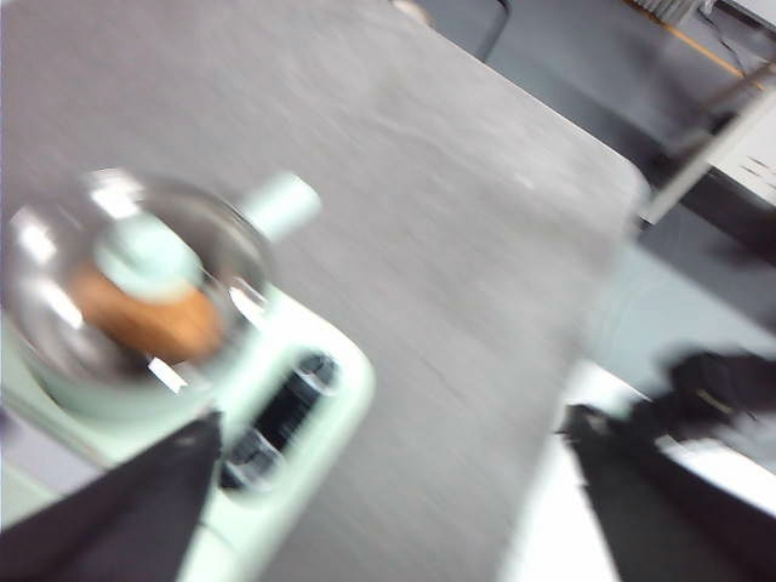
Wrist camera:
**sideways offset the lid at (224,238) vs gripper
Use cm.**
Lining my fingers up with the lid at (224,238) takes a sideways move of 12.1 centimetres left.

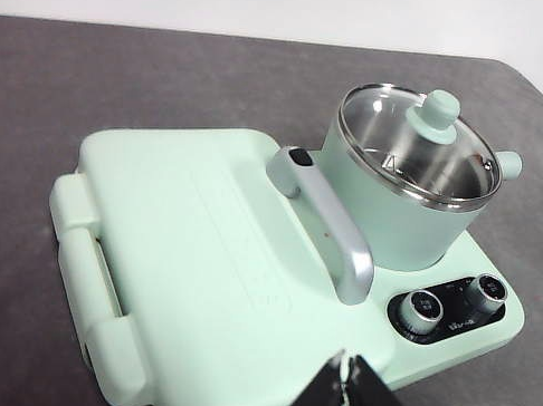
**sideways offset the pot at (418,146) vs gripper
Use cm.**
Lining my fingers up with the pot at (418,146) takes a sideways move of 6.2 centimetres right.

